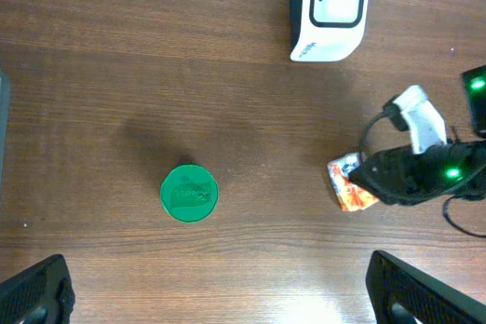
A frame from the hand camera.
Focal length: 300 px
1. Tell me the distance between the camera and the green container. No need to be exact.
34 cm
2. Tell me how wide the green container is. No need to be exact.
6 cm
